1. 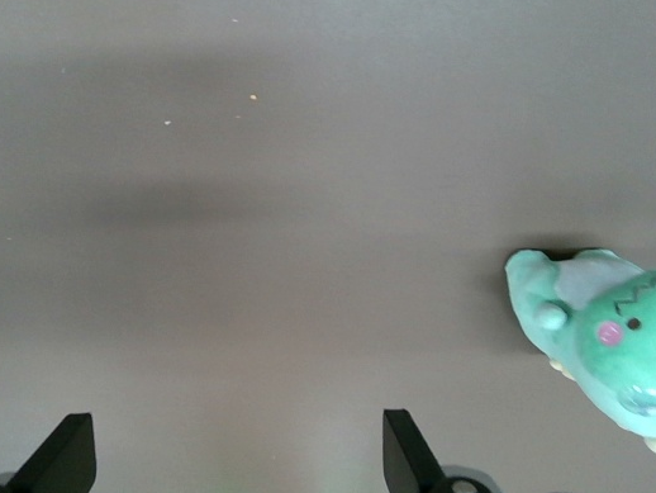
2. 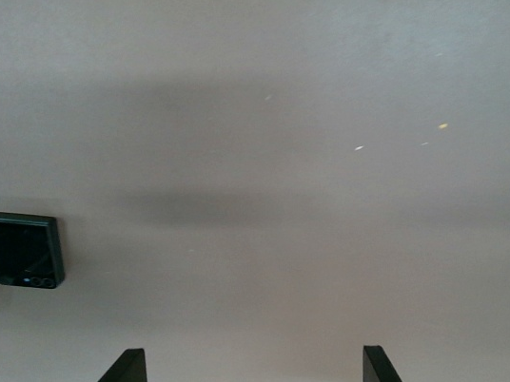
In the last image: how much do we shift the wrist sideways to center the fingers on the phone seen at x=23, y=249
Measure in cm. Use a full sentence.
The horizontal offset in the image from the tool tip to the phone seen at x=23, y=249 is 26.3 cm to the left.
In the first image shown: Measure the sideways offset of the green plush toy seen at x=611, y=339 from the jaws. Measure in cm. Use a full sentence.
In the left-right direction, the green plush toy seen at x=611, y=339 is displaced from the claw by 25.2 cm to the right.
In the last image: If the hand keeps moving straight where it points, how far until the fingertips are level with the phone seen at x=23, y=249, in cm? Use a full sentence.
The phone seen at x=23, y=249 lies ahead of the gripper tips, along the gripper axis, by 23.3 cm.
